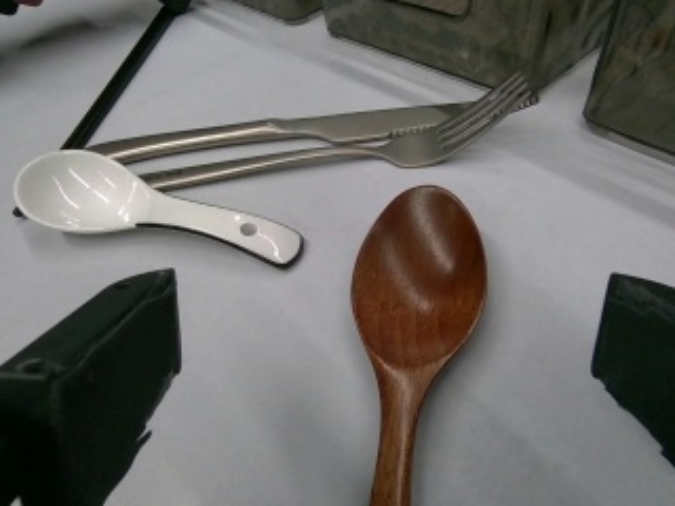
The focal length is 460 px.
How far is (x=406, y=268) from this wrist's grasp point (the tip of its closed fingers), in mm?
36

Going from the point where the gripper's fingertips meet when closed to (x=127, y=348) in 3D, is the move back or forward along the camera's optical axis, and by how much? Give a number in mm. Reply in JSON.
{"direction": "back", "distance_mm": 46}

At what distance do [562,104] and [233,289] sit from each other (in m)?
0.166

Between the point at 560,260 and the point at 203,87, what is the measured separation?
0.223 m

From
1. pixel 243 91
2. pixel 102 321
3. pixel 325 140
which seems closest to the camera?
pixel 102 321

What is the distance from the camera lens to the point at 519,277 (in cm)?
15.0

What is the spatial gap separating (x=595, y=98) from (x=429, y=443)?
0.497ft

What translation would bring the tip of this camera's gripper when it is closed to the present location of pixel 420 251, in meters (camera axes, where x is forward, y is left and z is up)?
(0.035, -0.017, 0.007)

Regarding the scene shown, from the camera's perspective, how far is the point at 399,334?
0.437 feet

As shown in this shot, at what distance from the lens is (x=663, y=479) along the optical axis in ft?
0.349

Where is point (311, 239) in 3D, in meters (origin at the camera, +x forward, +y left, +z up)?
(0.177, 0.010, 0.005)

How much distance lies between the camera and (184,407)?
13.9 centimetres

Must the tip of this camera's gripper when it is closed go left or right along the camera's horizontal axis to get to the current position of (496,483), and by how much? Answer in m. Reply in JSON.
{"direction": "right", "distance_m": 0.030}

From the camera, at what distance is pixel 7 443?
5.3 centimetres

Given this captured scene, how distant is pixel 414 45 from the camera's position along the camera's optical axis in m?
0.242

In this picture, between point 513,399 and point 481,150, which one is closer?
point 513,399

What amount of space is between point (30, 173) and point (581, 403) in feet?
0.749

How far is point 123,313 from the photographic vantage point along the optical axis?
0.068 meters

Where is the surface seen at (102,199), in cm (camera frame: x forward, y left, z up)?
(19.8, 10.2, 2.3)

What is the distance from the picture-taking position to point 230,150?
0.224 m

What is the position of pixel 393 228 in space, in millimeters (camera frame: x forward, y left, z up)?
(154, -19, 8)

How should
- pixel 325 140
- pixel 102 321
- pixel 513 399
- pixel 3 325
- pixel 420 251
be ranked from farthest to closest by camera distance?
pixel 325 140 → pixel 3 325 → pixel 420 251 → pixel 513 399 → pixel 102 321

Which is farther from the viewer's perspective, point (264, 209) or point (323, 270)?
point (264, 209)

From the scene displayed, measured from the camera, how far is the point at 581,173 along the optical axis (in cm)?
17.6

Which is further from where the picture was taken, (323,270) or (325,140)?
(325,140)

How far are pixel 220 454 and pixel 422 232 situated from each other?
0.296 ft
